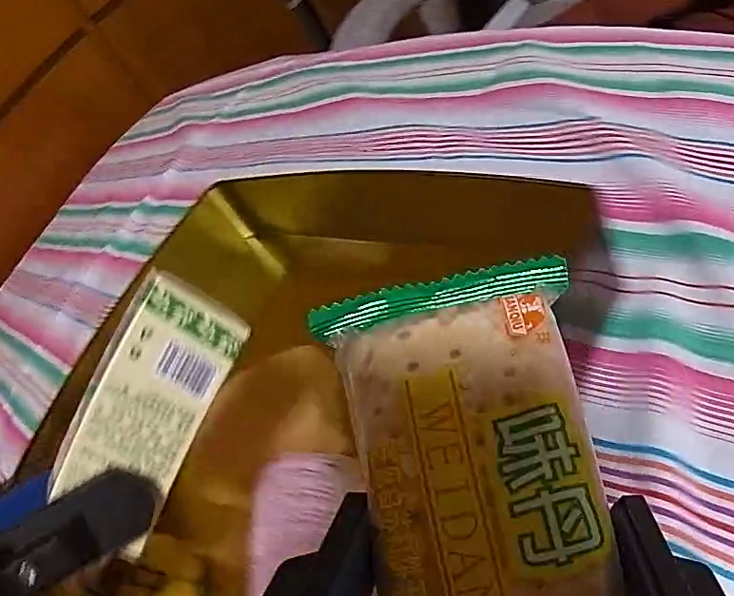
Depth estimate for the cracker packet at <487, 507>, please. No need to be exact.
10 cm

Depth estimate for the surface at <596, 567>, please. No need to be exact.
9 cm

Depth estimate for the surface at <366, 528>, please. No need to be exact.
10 cm

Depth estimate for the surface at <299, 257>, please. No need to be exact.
36 cm

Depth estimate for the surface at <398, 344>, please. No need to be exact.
12 cm

